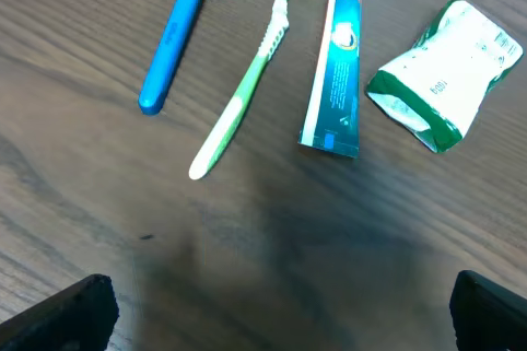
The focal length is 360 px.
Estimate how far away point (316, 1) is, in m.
0.238
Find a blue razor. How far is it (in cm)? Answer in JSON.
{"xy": [178, 34], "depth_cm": 19.8}
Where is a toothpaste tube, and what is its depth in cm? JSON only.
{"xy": [329, 131], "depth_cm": 19.1}
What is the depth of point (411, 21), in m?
0.243
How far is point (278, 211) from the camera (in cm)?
17.9
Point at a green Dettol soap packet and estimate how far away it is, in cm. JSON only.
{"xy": [429, 88], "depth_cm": 18.3}
